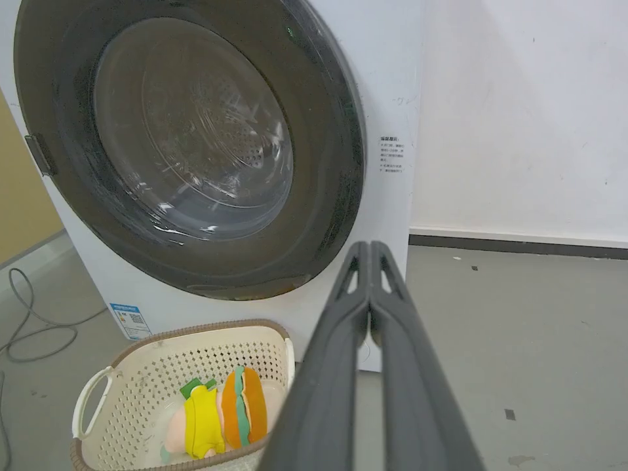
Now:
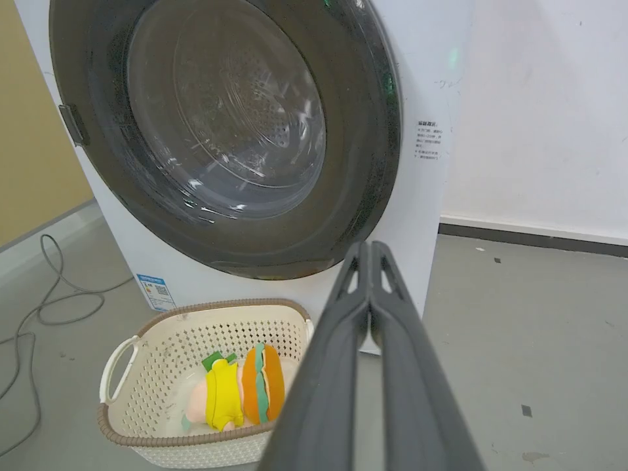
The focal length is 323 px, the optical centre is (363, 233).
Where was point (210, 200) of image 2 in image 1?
[180, 223]
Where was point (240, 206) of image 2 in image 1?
[212, 227]
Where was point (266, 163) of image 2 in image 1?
[240, 184]
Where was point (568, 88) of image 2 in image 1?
[527, 100]
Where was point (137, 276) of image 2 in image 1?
[110, 306]
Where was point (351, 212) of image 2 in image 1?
[322, 227]
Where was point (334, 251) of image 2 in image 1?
[311, 266]
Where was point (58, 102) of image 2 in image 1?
[24, 133]
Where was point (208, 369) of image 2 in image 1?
[186, 397]
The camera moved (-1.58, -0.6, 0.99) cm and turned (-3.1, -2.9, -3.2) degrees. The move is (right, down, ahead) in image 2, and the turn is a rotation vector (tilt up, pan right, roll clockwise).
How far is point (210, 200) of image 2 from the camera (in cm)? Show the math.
Same point in image 1: (180, 223)
Lens distortion: small
With the camera's turn undone = (180, 223) rotated by (3.1, 2.9, 3.2) degrees = (202, 196)
Parallax in x = 202 - 210 = -8 px, too small to triangulate
Depth ~ 53.0 cm
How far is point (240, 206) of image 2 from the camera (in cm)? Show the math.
Same point in image 1: (212, 227)
Lens distortion: small
With the camera's turn undone = (212, 227) rotated by (3.1, 2.9, 3.2) degrees = (232, 202)
Parallax in x = 232 - 240 = -8 px, too small to triangulate
Depth ~ 53.5 cm
